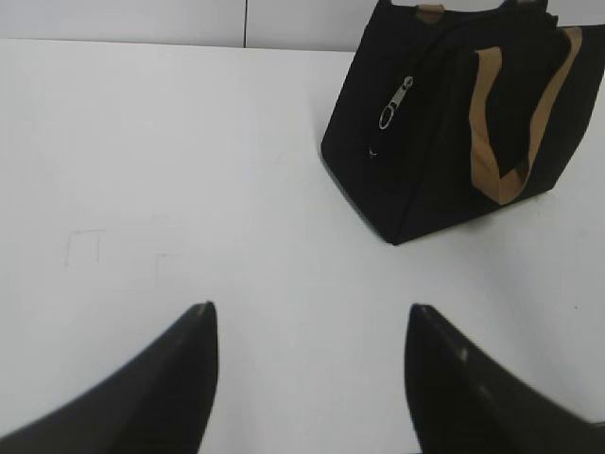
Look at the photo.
**How far away from the viewer does the zipper at <395, 101> sit?**
roughly 378 millimetres

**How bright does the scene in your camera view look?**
Bright and evenly lit

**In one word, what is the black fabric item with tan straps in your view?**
Bag

**Report the depth value at pixel <148, 157>.**
roughly 516 millimetres

**So which is further, the black bag at <415, 161> or pixel <155, 399>?**
the black bag at <415, 161>

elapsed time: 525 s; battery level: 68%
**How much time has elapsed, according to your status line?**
The elapsed time is 525 seconds.

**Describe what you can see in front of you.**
A black fabric bag with tan straps lies near the top right of a plain white surface. The rest of the surface is mostly empty. Two dark, blurry gripper fingers reach in from the bottom of the view.

**Distance, the zipper at <395, 101> to the black bag at <415, 161>?**
roughly 51 millimetres

